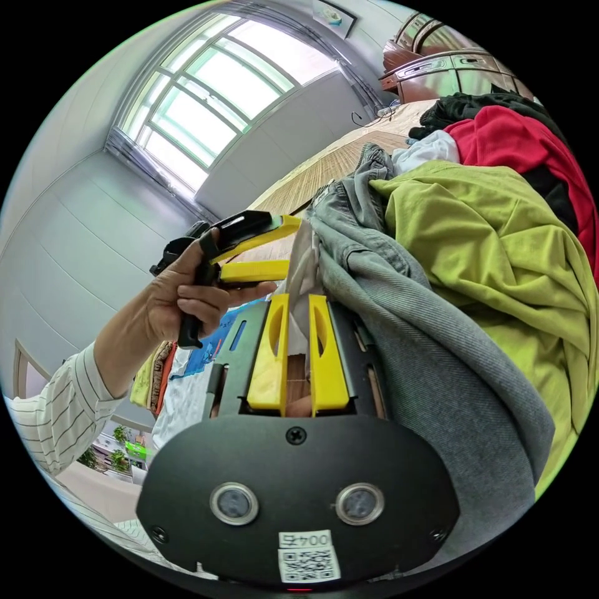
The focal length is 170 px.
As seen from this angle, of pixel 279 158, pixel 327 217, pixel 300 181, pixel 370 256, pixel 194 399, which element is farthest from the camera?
pixel 279 158

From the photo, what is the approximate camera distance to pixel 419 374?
2.83 inches

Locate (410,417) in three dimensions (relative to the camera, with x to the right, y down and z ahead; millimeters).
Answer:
(59, 61, 71)

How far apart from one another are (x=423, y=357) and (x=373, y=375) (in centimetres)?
2.9

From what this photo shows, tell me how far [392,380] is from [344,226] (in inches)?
6.10

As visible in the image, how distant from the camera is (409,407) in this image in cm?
7.3

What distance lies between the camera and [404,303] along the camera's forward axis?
82 mm

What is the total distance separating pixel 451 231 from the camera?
0.334 feet

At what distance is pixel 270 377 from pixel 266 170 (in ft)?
7.90

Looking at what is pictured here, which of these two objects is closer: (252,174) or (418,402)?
(418,402)

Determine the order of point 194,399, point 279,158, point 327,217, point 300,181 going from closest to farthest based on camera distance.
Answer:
1. point 327,217
2. point 194,399
3. point 300,181
4. point 279,158

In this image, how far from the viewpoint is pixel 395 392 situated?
8.3 cm

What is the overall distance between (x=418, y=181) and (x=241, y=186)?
2463 mm

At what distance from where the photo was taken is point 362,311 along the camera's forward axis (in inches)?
4.18

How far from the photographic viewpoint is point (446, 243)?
10.8 centimetres

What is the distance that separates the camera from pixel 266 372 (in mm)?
70

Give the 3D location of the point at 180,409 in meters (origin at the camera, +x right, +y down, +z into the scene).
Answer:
(-0.366, 0.317, 0.395)

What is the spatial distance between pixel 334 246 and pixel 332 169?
70.5 centimetres

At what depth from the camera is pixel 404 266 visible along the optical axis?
0.12m

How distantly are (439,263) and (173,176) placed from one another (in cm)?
327.4

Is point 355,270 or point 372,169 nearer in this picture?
point 355,270

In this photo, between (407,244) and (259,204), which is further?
(259,204)

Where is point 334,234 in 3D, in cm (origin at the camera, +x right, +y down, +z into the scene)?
(3.4, -7.2, 17.0)
